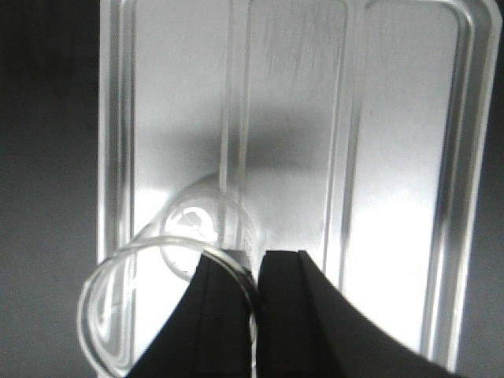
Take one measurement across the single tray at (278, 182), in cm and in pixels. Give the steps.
True size ≈ 15.1 cm
Endpoints: (99, 181), (477, 185)
Apparent size = sqrt((477 - 99)^2 + (185 - 181)^2) = 378 px
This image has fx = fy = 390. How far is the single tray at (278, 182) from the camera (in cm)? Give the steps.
Depth = focal length * true size / apparent size = 390 * 15.1 / 378 = 15.6 cm
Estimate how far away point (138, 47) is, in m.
0.150
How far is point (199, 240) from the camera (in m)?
0.159
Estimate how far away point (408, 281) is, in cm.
16.3
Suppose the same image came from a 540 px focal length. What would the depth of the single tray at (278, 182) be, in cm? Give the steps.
Depth = focal length * true size / apparent size = 540 * 15.1 / 378 = 21.6 cm
